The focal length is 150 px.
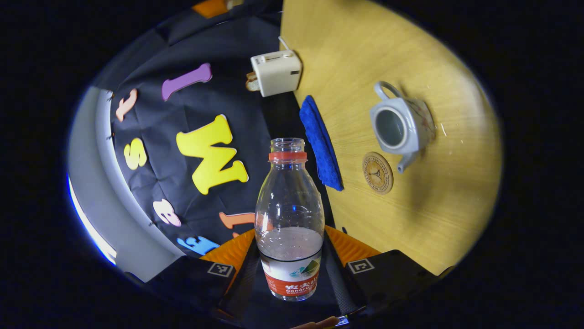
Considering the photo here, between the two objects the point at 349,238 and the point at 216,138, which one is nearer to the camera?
the point at 349,238

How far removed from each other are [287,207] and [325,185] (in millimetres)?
570

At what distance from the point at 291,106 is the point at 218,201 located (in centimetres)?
59.1

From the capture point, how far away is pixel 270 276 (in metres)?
0.092

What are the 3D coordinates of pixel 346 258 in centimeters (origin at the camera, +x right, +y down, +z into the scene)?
(3.6, 6.9, 7.4)

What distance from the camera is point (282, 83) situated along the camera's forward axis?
1.419 feet

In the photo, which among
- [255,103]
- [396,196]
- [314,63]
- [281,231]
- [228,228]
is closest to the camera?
[281,231]

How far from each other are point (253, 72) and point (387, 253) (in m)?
0.594

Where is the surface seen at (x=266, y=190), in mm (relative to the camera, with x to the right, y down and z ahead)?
(-17, 18, 99)

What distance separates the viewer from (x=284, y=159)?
9.6 centimetres

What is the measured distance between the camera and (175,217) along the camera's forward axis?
0.623 metres

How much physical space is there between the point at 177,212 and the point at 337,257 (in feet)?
2.964

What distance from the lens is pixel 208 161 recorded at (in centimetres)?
56.3

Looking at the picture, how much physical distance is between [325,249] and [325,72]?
37.0 cm

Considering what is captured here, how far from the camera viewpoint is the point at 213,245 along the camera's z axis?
2.268 ft

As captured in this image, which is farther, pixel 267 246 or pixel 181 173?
pixel 181 173

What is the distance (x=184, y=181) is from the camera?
0.576 meters

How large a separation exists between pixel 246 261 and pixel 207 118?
643 mm

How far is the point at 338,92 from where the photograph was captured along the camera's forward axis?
0.882ft

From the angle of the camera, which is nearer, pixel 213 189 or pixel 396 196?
pixel 396 196

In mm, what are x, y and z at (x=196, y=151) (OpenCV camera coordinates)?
(-419, -82, 547)

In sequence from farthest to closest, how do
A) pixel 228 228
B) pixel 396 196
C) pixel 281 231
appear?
pixel 228 228 → pixel 396 196 → pixel 281 231

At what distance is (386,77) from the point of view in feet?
0.389
